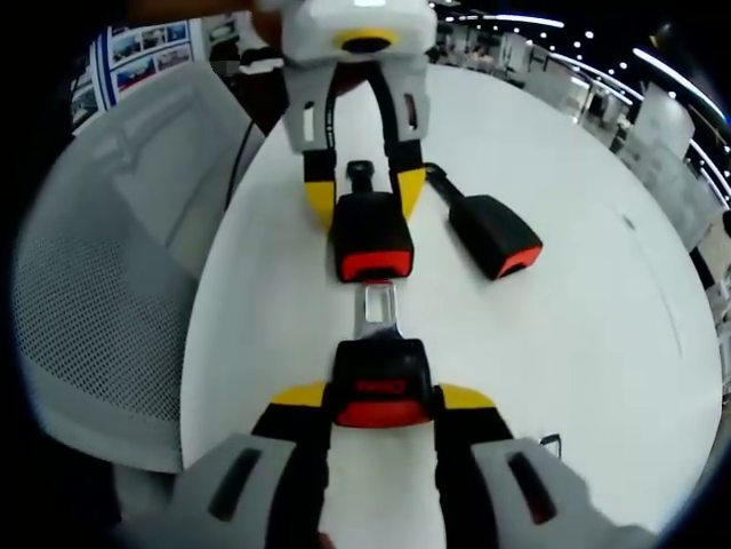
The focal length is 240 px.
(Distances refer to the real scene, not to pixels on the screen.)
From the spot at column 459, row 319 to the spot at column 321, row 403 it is 103 millimetres.
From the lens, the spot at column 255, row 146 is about 293 millimetres away.
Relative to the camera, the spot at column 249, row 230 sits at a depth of 193 millimetres.
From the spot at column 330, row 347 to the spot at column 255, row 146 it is 323 millimetres.
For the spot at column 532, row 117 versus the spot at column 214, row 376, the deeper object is the spot at column 532, row 117.
